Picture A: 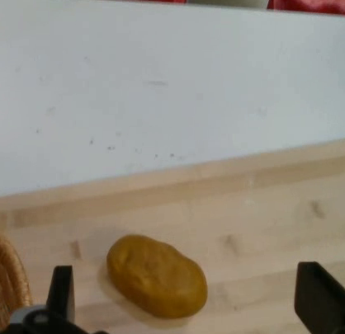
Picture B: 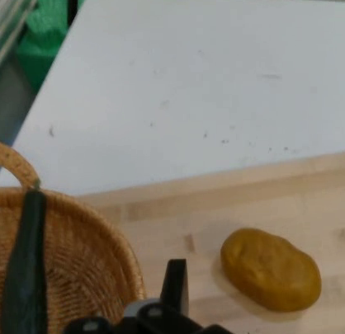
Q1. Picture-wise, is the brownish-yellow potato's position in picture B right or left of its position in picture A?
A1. right

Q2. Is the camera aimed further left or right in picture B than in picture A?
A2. left

